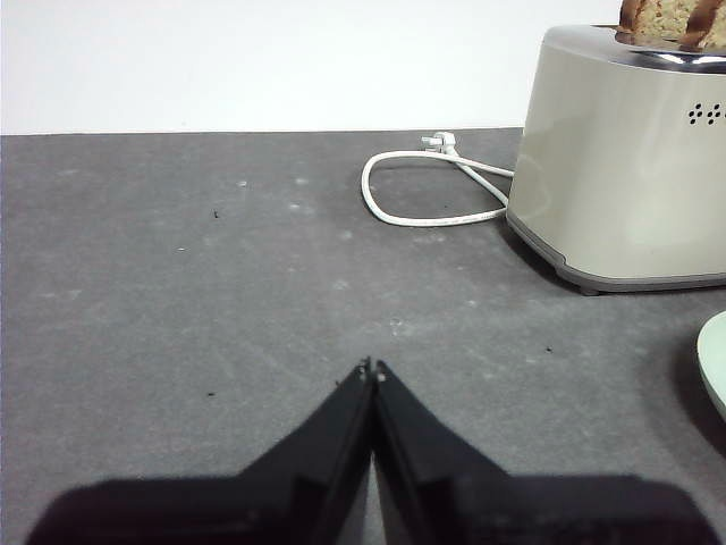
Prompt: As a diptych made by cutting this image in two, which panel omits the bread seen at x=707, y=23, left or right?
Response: Left.

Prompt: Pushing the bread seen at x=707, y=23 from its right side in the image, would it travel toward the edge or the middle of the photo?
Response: The middle.

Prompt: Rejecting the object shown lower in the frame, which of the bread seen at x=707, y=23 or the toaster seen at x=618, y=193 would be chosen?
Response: The bread.

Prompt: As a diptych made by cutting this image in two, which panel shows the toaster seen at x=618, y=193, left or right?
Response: Right.

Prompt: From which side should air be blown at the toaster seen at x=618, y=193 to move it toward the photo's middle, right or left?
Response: Right.

